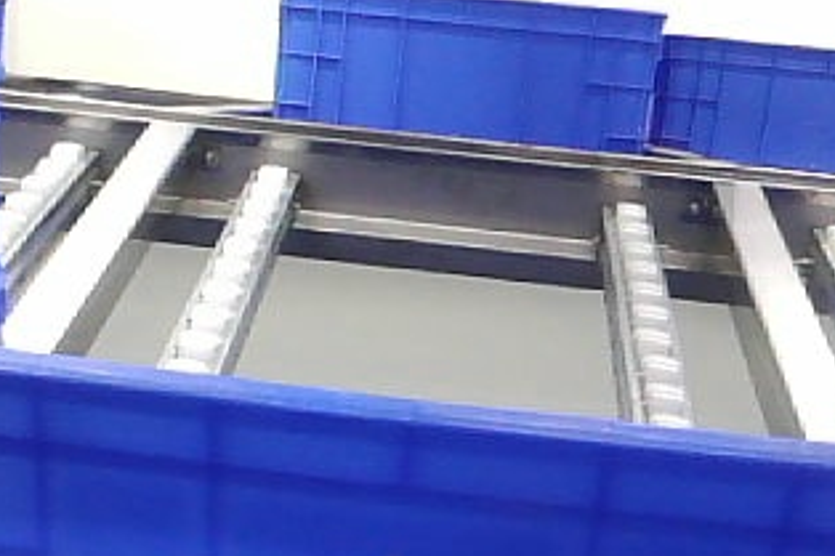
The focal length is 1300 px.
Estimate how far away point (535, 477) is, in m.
0.45
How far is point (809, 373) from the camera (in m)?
0.77
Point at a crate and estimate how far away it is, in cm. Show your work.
Location: (370, 54)
Endpoints: (279, 48), (650, 84)
Size in the image = √((650 − 279)² + (84 − 48)²) = 373 px
True size ≈ 39.0 cm
Distance from the camera = focal length × true size / size in the image = 1300 × 39.0 / 373 = 135.9 cm
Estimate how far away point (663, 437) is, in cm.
44.6
